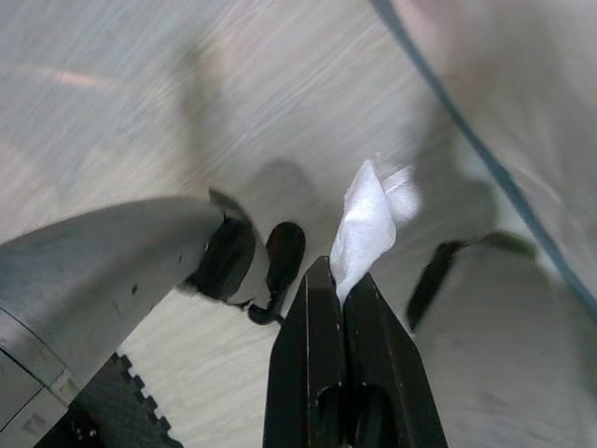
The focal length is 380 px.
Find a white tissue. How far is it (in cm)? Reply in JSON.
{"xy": [366, 233], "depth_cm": 7.9}
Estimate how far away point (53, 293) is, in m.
0.18
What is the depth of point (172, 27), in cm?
66.3
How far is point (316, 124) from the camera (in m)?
0.61
